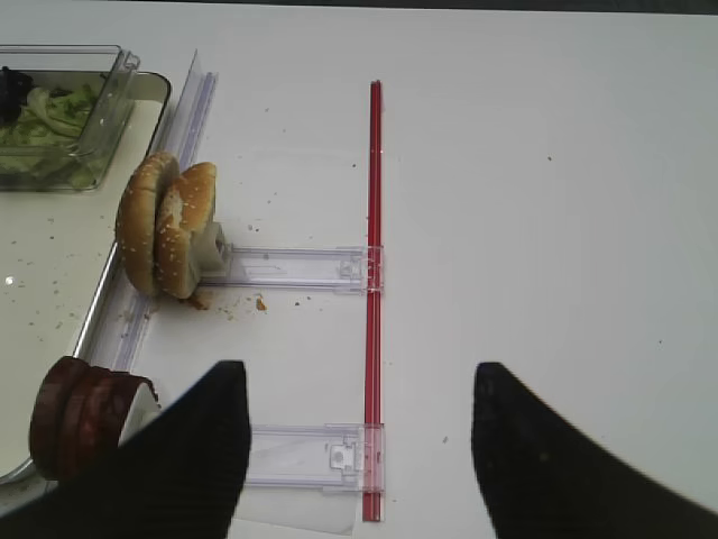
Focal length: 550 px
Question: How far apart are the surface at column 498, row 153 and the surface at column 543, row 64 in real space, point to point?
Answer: 14.6 centimeters

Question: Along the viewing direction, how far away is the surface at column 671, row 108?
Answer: Around 52.6 centimeters.

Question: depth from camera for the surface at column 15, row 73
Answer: I'd say 49.0 centimeters.

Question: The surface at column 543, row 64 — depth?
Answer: The camera is 56.6 centimeters from the surface at column 543, row 64.

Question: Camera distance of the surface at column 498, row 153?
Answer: About 48.7 centimeters from the camera.

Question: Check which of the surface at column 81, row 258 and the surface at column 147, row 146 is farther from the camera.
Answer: Farther: the surface at column 147, row 146

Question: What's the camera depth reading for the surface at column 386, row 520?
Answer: The surface at column 386, row 520 sits about 30.8 centimeters away.

